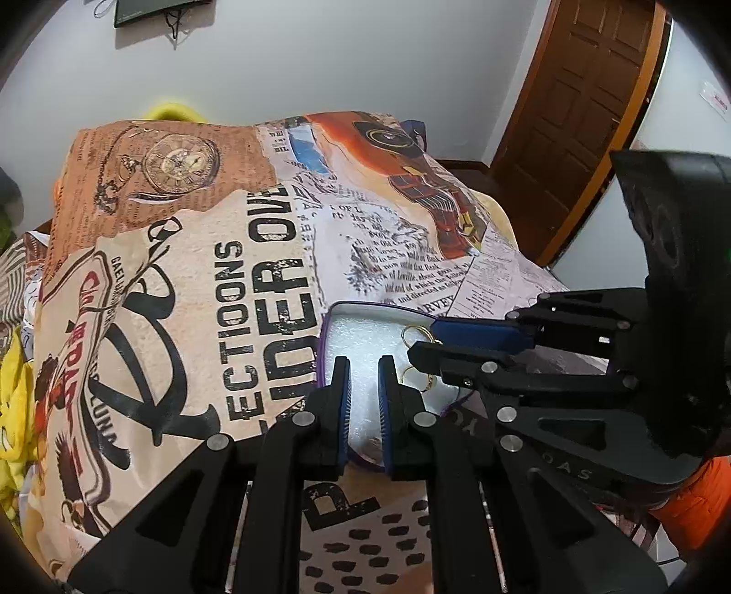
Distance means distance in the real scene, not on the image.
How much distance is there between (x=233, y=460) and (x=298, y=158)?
0.524m

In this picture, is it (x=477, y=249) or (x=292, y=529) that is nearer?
(x=292, y=529)

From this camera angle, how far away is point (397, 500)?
130mm

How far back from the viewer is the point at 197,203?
29.4 cm

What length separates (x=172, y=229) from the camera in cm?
25.0

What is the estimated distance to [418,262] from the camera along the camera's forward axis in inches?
10.37

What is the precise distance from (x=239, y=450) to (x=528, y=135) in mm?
2136

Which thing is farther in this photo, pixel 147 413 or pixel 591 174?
pixel 591 174

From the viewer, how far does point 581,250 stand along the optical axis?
3.070ft

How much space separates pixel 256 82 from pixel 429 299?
1.206 m

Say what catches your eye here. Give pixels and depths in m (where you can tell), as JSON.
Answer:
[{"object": "brown door", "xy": [585, 114]}, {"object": "heart-shaped tin", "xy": [366, 327], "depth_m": 0.166}, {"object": "gold ring", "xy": [414, 332]}]

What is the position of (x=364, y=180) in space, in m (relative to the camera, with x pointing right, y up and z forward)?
(-0.002, 0.188, 0.437)

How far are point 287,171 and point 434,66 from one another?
136.2cm

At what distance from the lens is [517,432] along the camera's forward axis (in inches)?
2.88

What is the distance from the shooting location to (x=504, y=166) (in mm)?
1739

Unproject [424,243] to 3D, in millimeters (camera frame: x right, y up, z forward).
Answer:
(59, 52, 276)

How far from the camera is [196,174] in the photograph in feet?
1.087
